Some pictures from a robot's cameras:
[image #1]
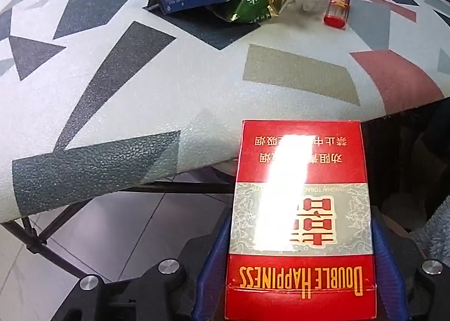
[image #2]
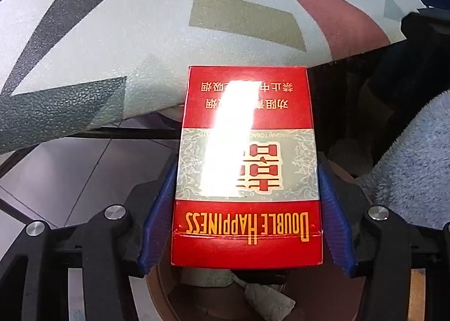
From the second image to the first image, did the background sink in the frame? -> yes
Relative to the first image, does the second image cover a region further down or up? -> down
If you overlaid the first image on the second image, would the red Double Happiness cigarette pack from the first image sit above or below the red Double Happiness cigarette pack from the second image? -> below
